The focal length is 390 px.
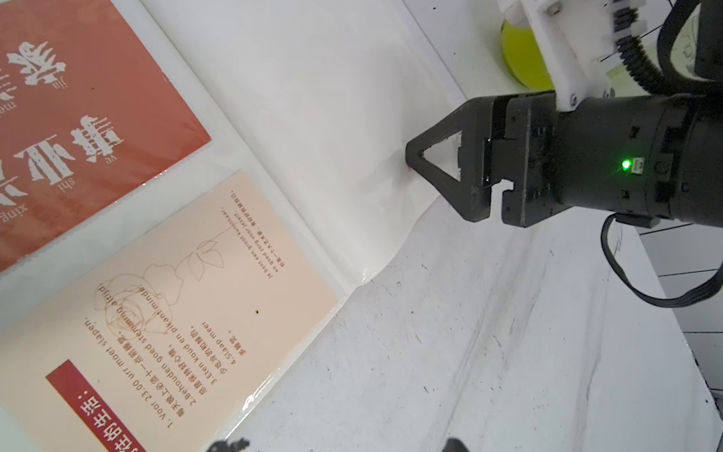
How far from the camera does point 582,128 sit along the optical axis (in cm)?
21.6

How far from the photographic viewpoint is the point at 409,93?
0.32 meters

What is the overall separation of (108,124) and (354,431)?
211 mm

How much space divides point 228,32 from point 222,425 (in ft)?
0.69

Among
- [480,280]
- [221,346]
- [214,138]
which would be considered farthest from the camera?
[480,280]

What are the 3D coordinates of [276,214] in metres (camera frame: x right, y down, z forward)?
(-0.051, -0.006, 0.226)

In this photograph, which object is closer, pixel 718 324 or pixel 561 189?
pixel 561 189

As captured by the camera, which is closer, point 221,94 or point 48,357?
point 48,357

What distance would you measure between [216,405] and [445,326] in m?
0.17

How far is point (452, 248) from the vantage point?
0.32 metres

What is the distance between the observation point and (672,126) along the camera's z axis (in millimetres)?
188

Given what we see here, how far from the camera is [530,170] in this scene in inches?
8.53

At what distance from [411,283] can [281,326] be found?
10.8 centimetres

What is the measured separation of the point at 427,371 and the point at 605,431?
0.704 ft

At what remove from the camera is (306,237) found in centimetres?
23.4

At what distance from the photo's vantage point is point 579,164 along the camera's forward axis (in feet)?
0.71

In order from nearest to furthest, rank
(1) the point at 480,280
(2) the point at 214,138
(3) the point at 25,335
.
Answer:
(3) the point at 25,335 < (2) the point at 214,138 < (1) the point at 480,280

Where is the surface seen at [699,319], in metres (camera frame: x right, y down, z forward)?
(0.431, 0.113, 0.545)

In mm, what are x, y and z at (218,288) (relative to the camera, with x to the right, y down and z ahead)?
(-77, 32, 200)

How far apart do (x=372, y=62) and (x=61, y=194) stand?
22.4 cm

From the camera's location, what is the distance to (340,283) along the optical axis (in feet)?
0.79

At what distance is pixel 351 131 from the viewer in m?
0.27
